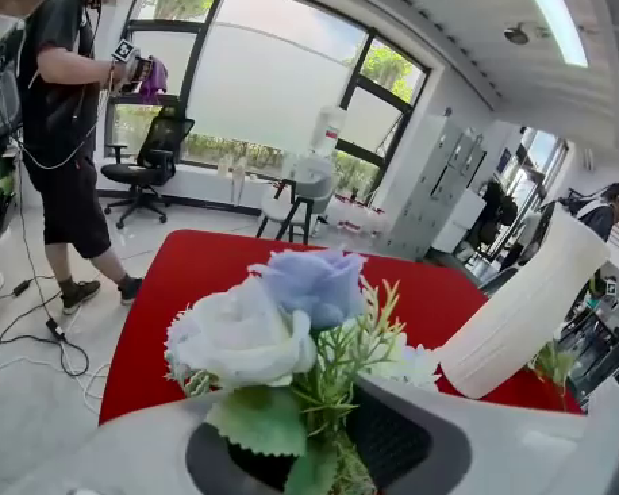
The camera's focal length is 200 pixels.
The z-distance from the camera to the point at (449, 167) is 2.14m.
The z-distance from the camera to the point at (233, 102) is 2.03m.
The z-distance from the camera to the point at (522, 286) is 0.15m.
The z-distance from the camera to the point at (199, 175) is 2.08m.
